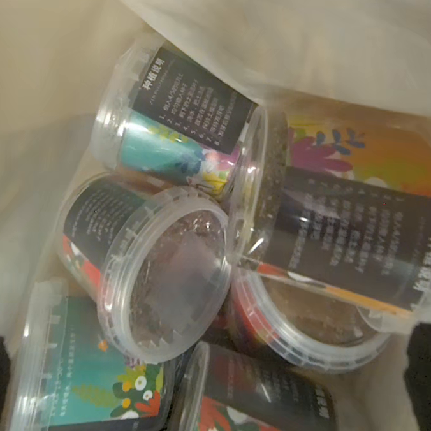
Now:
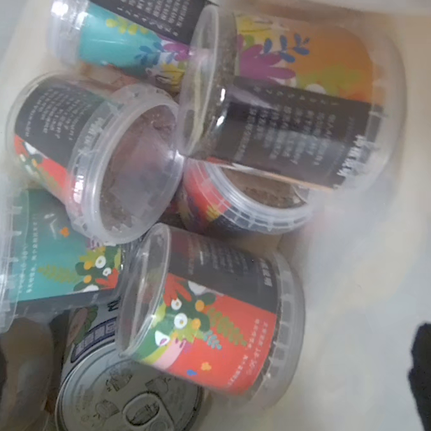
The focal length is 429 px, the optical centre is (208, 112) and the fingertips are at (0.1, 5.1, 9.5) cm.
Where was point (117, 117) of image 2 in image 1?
[152, 221]
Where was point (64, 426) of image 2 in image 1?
out of view
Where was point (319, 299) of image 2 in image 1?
out of view
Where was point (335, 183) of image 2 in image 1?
[410, 301]
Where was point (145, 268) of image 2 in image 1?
[187, 393]
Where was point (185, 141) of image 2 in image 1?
[234, 249]
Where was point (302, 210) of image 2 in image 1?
[366, 346]
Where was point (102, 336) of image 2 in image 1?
out of view
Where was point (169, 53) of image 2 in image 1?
[210, 162]
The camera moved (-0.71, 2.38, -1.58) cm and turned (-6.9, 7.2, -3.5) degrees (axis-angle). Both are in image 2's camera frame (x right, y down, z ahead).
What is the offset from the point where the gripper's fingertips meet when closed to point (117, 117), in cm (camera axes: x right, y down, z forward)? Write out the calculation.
In image 1: (152, 221)
Lens distortion: small, but non-square pixels can throw off triangulation
Estimated depth ≈ 18.9 cm
Right of the camera = (x - centre x) * depth / focal length = (117 - 208) * 18.9 / 429 = -4.0 cm
Down from the camera = (y - centre y) * depth / focal length = (117 - 112) * 18.9 / 429 = 0.2 cm
From the fingertips = (right, down, depth) - fingertips = (-4.0, 0.2, 18.9) - (0.1, 5.1, 9.5) = (-4.1, -4.9, 9.4) cm
Would closing now pinch that exact spot? no
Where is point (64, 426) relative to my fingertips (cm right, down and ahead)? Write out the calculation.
In image 1: out of view, so can't triangulate
Estimated depth ≈ 22.4 cm
Right of the camera ≈ -7.6 cm
Down from the camera ≈ 15.3 cm
From the fingertips = (right, down, depth) - fingertips = (-7.6, 15.3, 22.4) - (0.1, 5.1, 9.5) = (-7.7, 10.2, 12.9) cm
Would closing now pinch that exact spot? no
